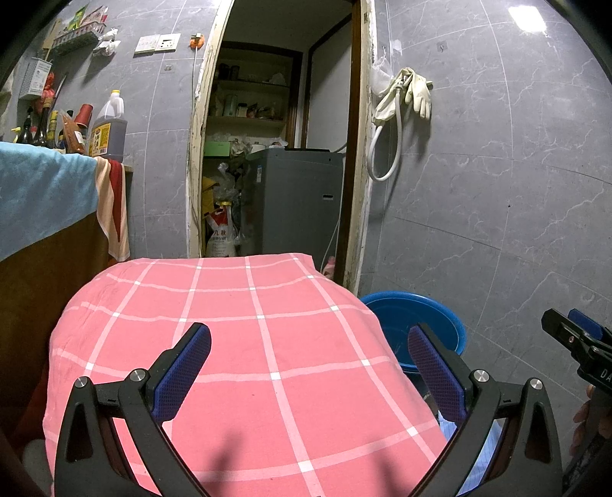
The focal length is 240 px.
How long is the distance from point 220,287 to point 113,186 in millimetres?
417

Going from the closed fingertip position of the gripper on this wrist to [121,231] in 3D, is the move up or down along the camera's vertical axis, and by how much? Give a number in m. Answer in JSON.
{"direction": "up", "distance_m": 0.110}

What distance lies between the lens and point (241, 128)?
1.82 metres

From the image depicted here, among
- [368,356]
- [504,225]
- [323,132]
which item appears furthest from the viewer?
[323,132]

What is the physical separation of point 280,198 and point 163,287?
966mm

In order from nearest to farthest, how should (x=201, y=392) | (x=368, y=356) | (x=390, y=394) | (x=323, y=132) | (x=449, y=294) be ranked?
(x=201, y=392), (x=390, y=394), (x=368, y=356), (x=449, y=294), (x=323, y=132)

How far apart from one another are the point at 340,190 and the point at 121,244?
1226 mm

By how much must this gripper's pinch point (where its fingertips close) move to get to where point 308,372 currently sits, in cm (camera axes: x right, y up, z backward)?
(0.1, -8.5, -9.3)

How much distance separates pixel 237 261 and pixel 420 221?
0.74 m

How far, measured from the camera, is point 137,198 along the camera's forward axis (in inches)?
25.01

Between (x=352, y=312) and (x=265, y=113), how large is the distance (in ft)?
6.96

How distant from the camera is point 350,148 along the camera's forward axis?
40.61 inches

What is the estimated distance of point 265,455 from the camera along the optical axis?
128mm

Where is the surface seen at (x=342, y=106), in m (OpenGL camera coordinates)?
(0.238, 1.017, -1.335)

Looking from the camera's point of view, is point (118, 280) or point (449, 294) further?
point (449, 294)

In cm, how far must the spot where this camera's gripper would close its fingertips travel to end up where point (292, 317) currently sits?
18.9

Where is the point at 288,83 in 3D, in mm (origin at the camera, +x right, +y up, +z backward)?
(-187, 1686, -1804)

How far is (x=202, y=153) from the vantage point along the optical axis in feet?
2.39

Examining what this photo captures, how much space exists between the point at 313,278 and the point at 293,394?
9.66 inches

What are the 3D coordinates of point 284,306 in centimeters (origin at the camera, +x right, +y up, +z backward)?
(-3.4, -7.2, -34.0)

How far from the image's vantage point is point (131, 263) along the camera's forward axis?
395 millimetres

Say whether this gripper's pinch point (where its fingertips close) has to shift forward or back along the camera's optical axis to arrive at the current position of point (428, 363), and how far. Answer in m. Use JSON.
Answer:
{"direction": "back", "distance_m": 0.046}

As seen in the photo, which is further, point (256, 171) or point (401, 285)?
point (256, 171)

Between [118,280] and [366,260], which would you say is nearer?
[118,280]

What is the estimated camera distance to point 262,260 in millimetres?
534

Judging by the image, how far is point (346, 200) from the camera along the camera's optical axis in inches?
44.00

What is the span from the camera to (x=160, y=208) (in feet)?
2.25
